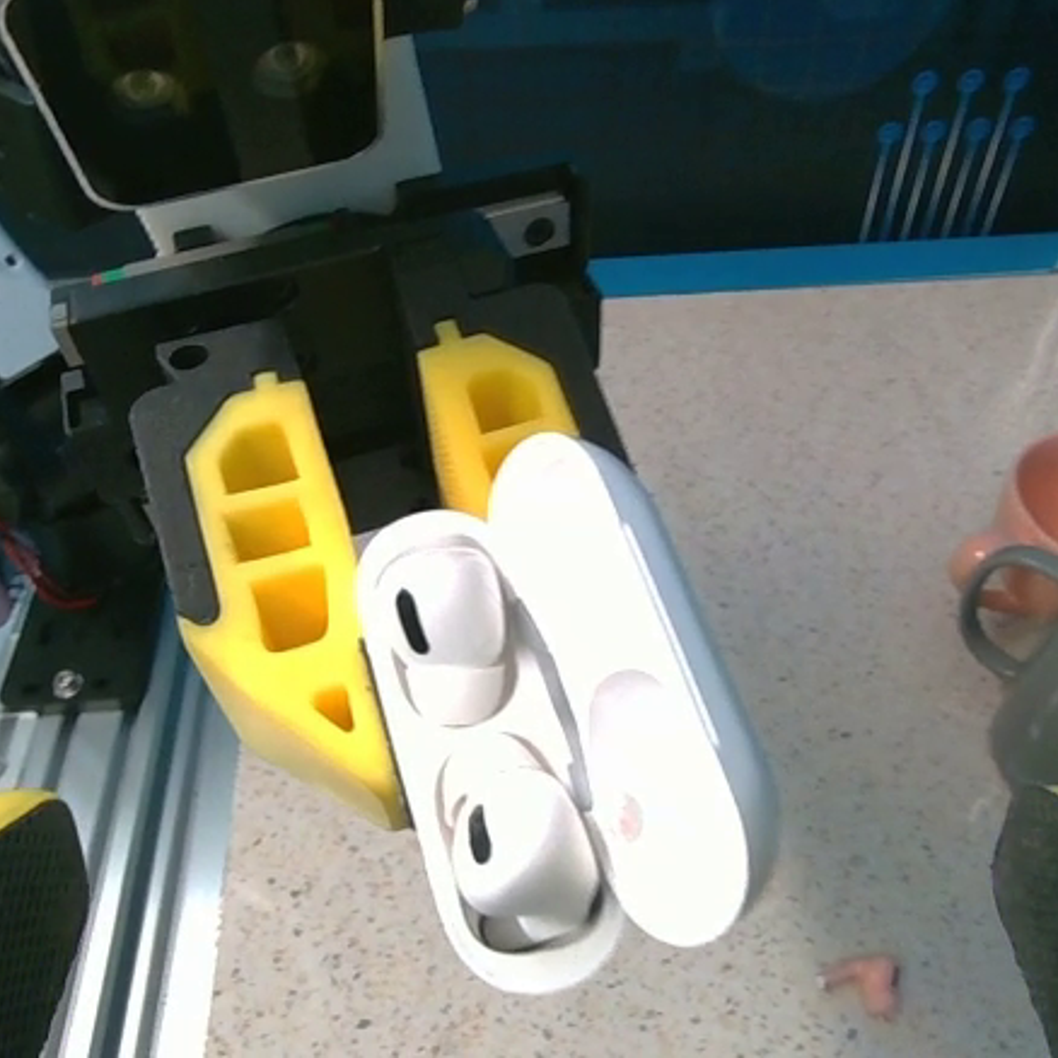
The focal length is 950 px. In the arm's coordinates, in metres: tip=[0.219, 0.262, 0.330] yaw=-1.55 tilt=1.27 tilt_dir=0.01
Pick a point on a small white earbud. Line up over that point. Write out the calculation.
Small white earbud: at (443, 597)
Where the gripper would land: (538, 870)
Gap right in the picture ≈ -0.010 m
Gap up in the picture ≈ 0.028 m
Picture right, in the arm's axes = (cos(yaw), sin(yaw)) = (cos(-1.55), sin(-1.55)) = (0.021, -1.000)
Picture up, in the arm's axes = (-sin(yaw), cos(yaw)) = (1.000, 0.021)
Move = gap right · picture right + gap up · picture up = -0.010 · (0.021, -1.000) + 0.028 · (1.000, 0.021) = (0.028, 0.011) m
New position = tip + move = (0.219, 0.262) + (0.028, 0.011) = (0.247, 0.273) m
Length of the move = √(0.028² + 0.011²) = 0.030 m
Lined up already (within 0.02 m)? 0.030 ≥ 0.02, so no
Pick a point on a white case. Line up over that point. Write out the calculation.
White case: at (626, 706)
Where the gripper would land: (538, 870)
Gap right in the picture ≈ 0.010 m
Gap up in the picture ≈ 0.014 m
Picture right, in the arm's axes = (cos(yaw), sin(yaw)) = (cos(-1.55), sin(-1.55)) = (0.021, -1.000)
Picture up, in the arm's axes = (-sin(yaw), cos(yaw)) = (1.000, 0.021)
Move = gap right · picture right + gap up · picture up = 0.010 · (0.021, -1.000) + 0.014 · (1.000, 0.021) = (0.014, -0.010) m
New position = tip + move = (0.219, 0.262) + (0.014, -0.010) = (0.233, 0.252) m
Length of the move = √(0.014² + (-0.010)²) = 0.017 m
Lined up already (within 0.02 m)? 0.017 < 0.02, so yes
